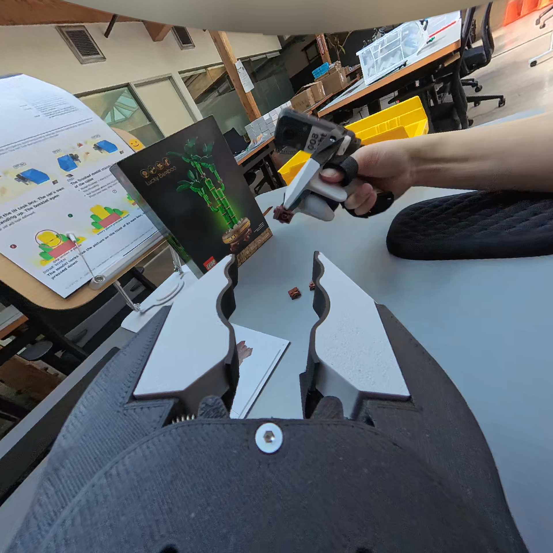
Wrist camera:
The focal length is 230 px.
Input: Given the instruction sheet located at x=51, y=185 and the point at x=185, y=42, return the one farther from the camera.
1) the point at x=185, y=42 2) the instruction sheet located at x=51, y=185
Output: 1
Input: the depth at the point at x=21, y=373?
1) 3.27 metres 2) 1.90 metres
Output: 2
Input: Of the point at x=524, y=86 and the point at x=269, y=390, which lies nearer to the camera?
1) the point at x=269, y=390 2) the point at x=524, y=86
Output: 1
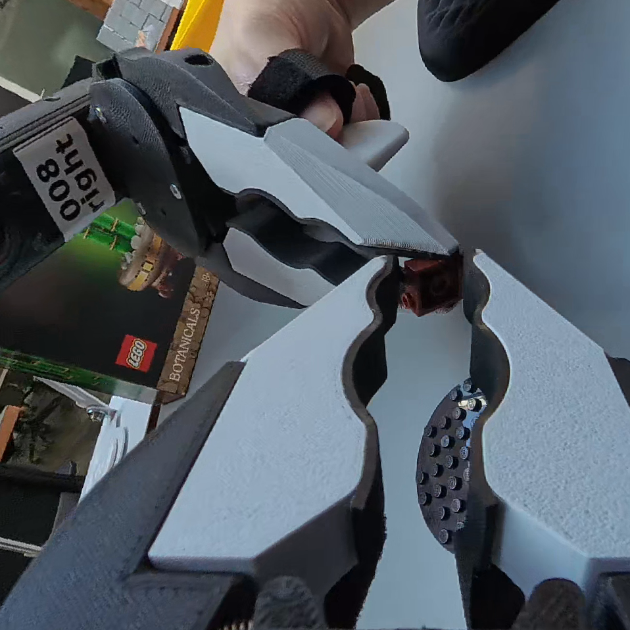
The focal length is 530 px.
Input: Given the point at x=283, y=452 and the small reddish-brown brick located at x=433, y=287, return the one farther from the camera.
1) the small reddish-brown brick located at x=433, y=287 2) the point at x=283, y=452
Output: 1
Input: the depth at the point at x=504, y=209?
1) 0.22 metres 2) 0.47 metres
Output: 1
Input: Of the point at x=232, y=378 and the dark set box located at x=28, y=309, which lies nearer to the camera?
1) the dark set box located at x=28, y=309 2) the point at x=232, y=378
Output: 2
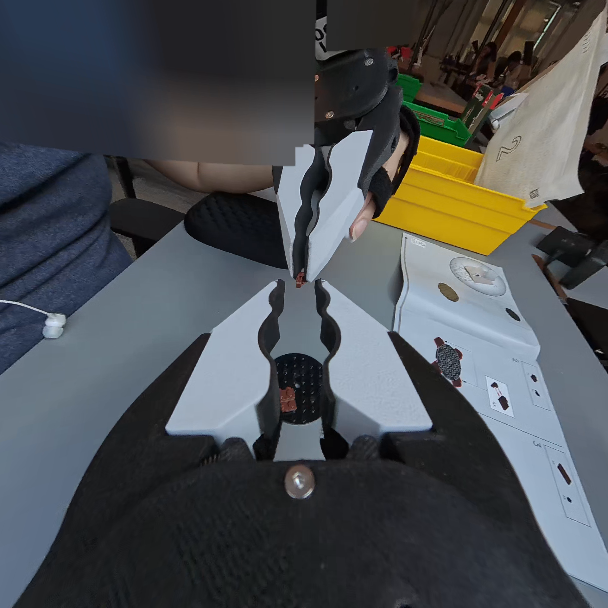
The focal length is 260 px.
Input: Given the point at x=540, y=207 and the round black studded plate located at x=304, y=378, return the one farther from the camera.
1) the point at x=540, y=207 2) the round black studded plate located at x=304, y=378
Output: 1
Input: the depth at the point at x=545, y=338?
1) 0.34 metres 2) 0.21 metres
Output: 1
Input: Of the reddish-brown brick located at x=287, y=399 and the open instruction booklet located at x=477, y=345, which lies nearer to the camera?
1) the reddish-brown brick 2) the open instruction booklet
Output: 1
